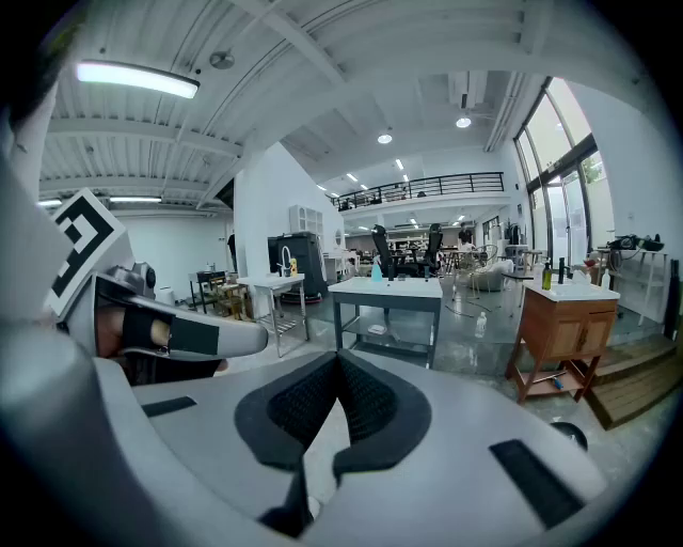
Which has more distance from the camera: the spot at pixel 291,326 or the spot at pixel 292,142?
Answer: The spot at pixel 292,142
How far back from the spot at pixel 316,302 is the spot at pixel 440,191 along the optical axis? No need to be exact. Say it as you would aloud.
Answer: Three hundred four centimetres
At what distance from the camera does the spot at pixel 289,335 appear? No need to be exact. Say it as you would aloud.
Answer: One hundred ninety centimetres
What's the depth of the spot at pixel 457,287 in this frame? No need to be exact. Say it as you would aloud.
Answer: Two hundred forty-six centimetres
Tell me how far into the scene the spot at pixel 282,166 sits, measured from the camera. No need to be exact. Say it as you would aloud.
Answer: Three hundred thirty centimetres
